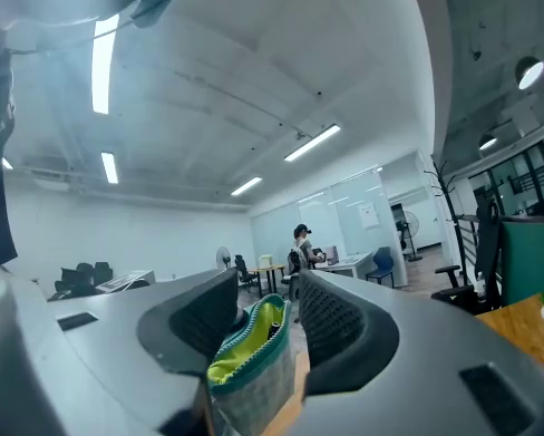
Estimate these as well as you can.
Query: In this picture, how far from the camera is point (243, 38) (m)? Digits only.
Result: 1.565
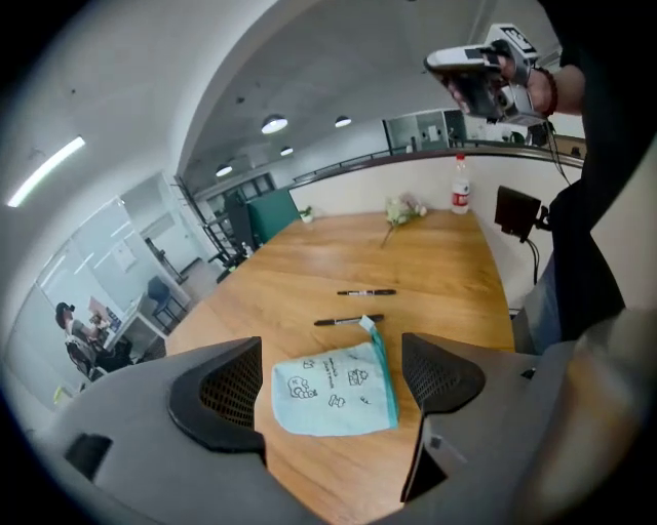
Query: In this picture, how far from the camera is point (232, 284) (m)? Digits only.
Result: 0.631
